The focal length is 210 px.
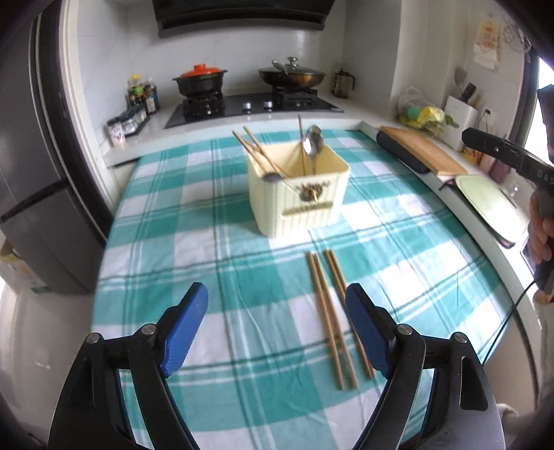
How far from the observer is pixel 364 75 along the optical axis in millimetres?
893

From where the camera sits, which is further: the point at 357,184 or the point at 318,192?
the point at 357,184

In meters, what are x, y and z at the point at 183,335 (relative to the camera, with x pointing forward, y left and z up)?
(0.080, 0.040, -0.047)

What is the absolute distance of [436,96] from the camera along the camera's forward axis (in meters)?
0.654

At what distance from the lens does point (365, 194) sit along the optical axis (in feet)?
1.634

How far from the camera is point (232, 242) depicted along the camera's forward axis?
0.387m

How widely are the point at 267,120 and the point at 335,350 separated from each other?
28.22 inches

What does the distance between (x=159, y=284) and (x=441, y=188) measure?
0.708 m

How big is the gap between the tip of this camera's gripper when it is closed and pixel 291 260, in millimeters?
237

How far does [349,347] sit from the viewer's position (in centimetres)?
25.7

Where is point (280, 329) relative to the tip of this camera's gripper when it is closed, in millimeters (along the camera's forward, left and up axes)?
(151, -8, -107)

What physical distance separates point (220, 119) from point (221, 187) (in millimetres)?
372

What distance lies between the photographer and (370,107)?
0.946 meters

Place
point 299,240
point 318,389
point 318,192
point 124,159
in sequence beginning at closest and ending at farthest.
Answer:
point 318,389, point 318,192, point 299,240, point 124,159

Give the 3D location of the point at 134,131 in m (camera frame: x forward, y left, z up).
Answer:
(0.664, 0.570, 0.396)

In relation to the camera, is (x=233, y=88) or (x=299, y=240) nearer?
(x=299, y=240)

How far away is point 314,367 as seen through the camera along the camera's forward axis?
242 mm

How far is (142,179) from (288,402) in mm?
646

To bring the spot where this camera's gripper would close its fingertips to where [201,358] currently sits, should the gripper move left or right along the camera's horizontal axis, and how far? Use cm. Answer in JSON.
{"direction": "left", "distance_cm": 10.1}

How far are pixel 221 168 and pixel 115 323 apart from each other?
46.0 centimetres

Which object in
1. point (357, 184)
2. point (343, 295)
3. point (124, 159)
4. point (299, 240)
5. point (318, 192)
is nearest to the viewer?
point (343, 295)

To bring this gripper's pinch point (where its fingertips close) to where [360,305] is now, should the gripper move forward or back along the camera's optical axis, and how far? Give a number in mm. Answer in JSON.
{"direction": "back", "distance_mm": 37}

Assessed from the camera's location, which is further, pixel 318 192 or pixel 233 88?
pixel 233 88

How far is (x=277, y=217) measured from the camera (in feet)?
1.182

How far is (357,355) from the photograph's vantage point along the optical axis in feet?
0.813

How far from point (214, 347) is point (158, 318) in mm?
103

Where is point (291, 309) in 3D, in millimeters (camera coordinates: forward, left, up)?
(303, -25, -120)
